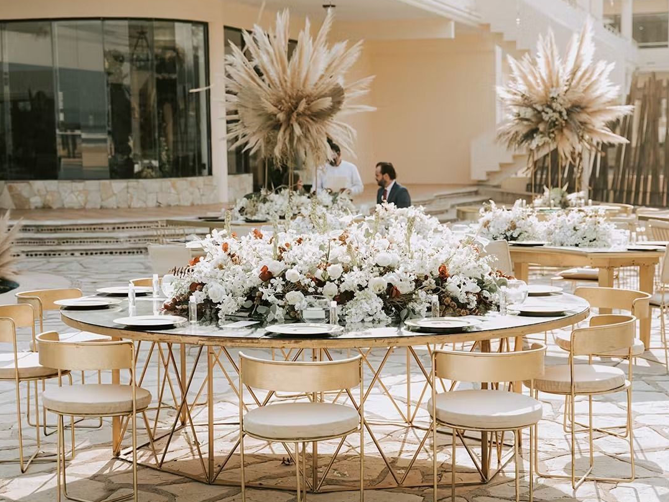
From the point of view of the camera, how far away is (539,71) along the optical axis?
1115 centimetres

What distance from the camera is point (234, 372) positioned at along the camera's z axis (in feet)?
23.9

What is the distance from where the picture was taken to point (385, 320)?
4671mm

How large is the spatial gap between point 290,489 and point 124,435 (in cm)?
131

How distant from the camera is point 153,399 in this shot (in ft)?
21.8

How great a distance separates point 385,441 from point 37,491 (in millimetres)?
1825

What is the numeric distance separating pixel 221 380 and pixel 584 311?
9.53 ft

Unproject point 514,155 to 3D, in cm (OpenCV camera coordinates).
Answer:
(383, -202, 2230)

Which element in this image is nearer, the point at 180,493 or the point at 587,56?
the point at 180,493

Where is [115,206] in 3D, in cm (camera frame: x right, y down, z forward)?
(-367, -74, 1747)

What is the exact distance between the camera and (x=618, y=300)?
18.8 feet

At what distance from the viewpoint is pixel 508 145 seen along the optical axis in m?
11.6

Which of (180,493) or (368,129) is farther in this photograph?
(368,129)

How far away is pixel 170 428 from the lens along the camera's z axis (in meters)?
5.81

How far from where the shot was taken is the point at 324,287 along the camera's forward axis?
471cm

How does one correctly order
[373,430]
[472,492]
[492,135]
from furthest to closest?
[492,135]
[373,430]
[472,492]

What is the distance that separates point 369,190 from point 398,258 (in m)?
17.1

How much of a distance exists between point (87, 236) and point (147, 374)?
761cm

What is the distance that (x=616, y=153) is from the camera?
57.2 ft

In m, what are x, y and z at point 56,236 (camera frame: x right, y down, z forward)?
(-3.87, -0.21, 14.48)

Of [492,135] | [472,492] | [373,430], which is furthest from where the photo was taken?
[492,135]

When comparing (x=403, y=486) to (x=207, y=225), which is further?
(x=207, y=225)

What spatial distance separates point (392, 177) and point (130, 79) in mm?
8327
